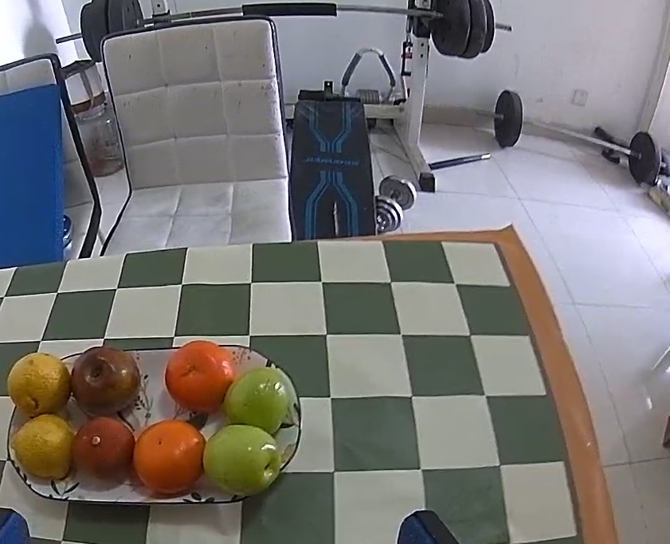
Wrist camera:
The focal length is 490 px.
> Depth check: which is nearer the camera, the spot at x=421, y=343 or the spot at x=225, y=89?
the spot at x=421, y=343
> How far would I have to move to get from the spot at x=379, y=358 to the spot at x=146, y=361 in a straight line?
22.7 cm
> How far does the spot at x=361, y=311 lie from the point of view of this shot?
52.0 cm
